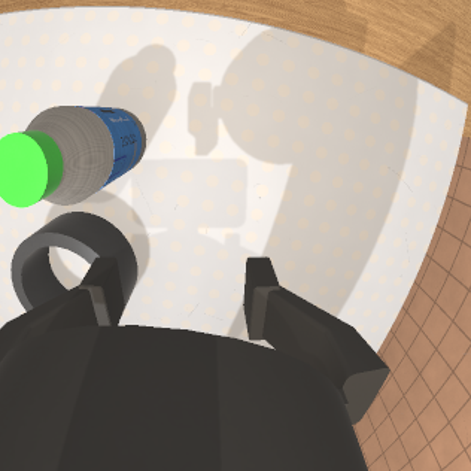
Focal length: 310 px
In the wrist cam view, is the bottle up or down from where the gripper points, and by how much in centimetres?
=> 5.1 centimeters up
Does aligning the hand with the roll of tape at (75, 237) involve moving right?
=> No
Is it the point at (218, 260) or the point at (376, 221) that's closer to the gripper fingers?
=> The point at (218, 260)
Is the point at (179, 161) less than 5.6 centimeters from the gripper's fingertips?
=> No
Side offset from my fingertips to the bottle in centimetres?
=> 4.8 centimeters left
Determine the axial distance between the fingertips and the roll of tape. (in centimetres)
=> About 7.3 centimeters
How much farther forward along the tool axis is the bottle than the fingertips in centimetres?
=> About 1.6 centimeters
